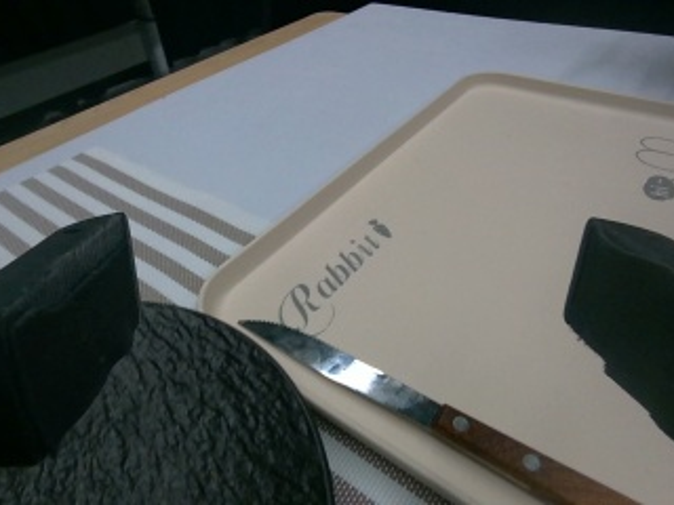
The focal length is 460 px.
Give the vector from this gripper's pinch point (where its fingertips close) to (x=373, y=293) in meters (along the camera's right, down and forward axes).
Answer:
(0.014, 0.020, 0.139)

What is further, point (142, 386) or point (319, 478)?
point (142, 386)

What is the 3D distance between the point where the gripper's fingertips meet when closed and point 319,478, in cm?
9.2

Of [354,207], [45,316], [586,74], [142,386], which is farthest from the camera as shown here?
[586,74]

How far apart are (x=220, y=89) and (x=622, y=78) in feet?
1.368

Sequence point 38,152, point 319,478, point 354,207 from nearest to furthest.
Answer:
point 319,478
point 354,207
point 38,152

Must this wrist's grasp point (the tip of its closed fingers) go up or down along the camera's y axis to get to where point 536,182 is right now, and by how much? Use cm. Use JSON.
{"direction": "up", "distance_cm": 5.2}

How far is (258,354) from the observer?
0.198 metres

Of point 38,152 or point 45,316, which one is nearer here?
point 45,316

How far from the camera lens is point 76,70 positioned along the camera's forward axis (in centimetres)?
153.7

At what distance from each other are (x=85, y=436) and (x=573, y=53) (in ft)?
1.955

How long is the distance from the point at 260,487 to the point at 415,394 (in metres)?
0.076

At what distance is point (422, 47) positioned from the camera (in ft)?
1.863

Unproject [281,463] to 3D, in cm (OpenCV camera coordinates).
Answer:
(-2.1, 7.8, 16.7)

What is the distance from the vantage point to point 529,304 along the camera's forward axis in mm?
242

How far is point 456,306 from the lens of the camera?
0.796ft

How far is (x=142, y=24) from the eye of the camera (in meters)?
1.657

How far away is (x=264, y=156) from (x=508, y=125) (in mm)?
211

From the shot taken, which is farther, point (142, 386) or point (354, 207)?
point (354, 207)

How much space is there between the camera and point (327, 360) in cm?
21.6

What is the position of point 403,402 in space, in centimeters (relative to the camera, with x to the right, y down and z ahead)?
(2.9, 6.5, 19.9)

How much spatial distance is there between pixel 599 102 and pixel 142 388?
0.426 metres

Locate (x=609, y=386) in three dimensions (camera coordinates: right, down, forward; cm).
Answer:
(12.0, 5.9, 20.5)

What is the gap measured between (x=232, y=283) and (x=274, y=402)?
0.091 m

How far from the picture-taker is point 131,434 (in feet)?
0.600

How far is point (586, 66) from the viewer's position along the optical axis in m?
0.501

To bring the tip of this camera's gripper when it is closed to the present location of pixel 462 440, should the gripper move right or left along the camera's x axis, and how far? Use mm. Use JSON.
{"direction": "right", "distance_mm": 45}
